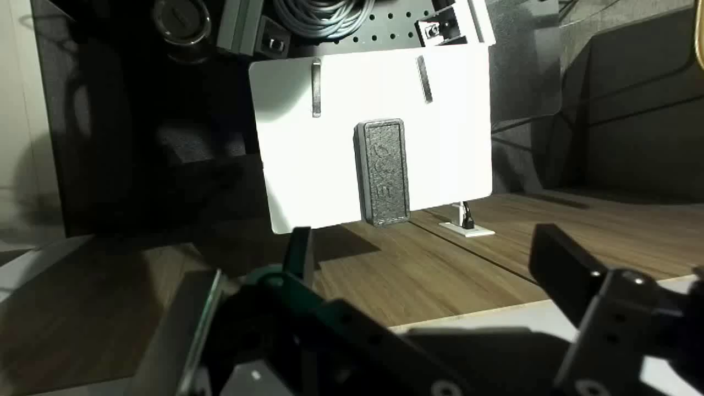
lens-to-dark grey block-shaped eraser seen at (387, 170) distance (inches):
19
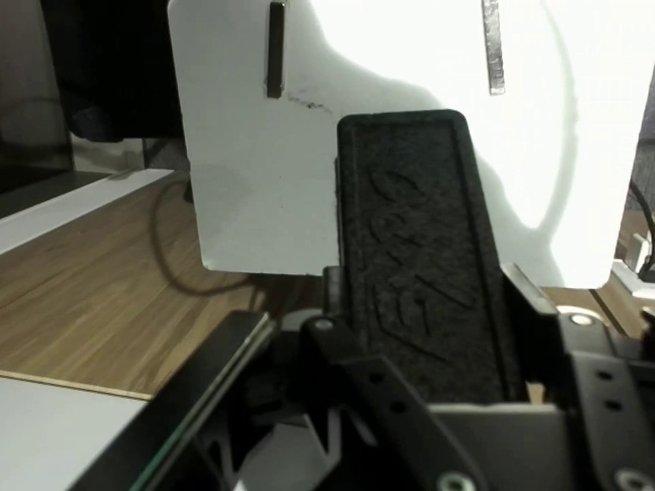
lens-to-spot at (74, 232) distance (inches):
36
